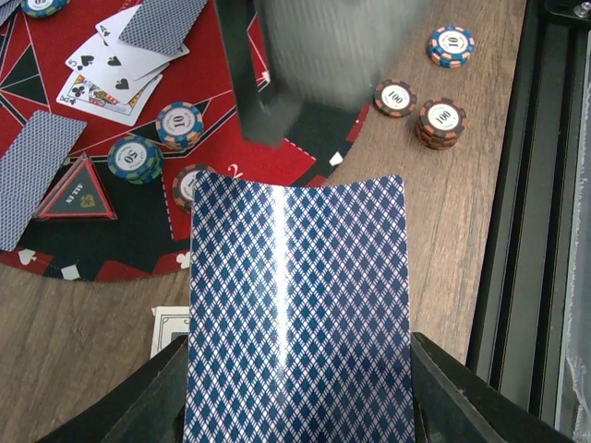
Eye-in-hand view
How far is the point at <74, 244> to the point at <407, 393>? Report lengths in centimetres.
about 30 cm
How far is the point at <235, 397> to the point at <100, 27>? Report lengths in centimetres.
about 41 cm
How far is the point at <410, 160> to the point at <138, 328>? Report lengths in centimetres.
about 26 cm
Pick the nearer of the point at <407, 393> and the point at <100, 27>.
the point at <407, 393>
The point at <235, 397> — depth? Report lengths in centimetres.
about 8 cm
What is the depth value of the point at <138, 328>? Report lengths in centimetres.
about 28 cm
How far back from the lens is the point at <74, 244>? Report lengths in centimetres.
about 30 cm
